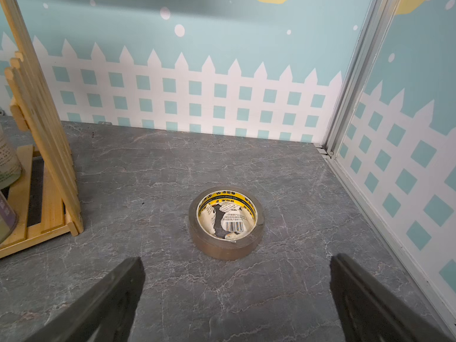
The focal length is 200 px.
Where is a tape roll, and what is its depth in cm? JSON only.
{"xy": [227, 250], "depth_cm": 22.4}
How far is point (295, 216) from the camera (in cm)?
29.7
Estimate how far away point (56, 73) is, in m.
0.451
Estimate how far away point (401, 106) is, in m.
0.346
